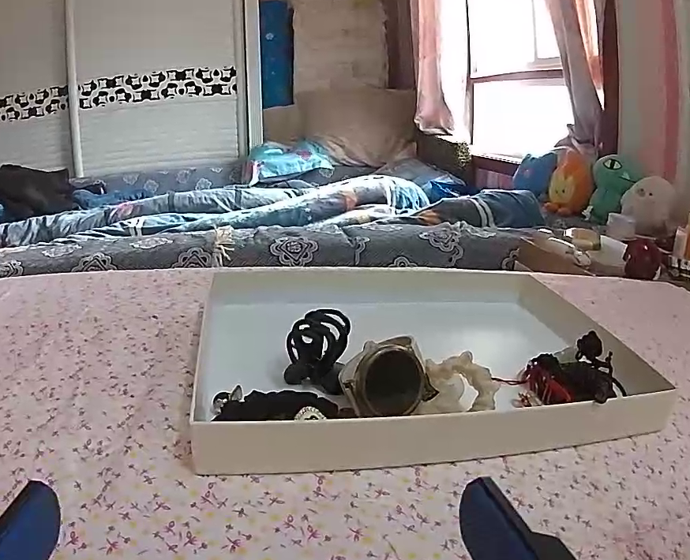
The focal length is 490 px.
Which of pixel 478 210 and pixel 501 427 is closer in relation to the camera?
pixel 501 427

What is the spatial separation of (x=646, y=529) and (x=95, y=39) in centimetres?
298.9

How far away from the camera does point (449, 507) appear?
0.740ft

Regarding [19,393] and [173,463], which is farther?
[19,393]

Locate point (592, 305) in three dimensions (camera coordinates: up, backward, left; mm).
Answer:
(-20, -533, -299)

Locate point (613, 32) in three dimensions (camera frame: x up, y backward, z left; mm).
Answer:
(778, -1197, -853)

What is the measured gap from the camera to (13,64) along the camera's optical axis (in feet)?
7.157

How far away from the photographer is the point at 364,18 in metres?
2.644

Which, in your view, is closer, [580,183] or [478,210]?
[478,210]

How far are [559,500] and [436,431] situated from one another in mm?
83

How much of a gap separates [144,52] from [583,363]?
2.760 metres

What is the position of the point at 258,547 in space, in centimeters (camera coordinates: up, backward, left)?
(-11.9, -19.2, 3.5)

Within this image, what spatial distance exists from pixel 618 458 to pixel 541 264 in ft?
1.972

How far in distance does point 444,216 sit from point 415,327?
749 mm

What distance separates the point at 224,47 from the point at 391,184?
1.547m

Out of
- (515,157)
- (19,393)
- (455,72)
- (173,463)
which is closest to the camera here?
(173,463)

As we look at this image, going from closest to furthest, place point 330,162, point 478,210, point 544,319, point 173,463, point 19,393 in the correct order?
point 173,463 < point 19,393 < point 544,319 < point 478,210 < point 330,162

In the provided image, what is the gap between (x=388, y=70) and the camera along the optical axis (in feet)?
9.132

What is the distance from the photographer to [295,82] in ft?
9.099

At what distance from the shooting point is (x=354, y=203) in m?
1.534

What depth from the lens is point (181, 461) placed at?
0.240m

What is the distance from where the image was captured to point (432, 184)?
2.154 metres

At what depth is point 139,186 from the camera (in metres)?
2.344
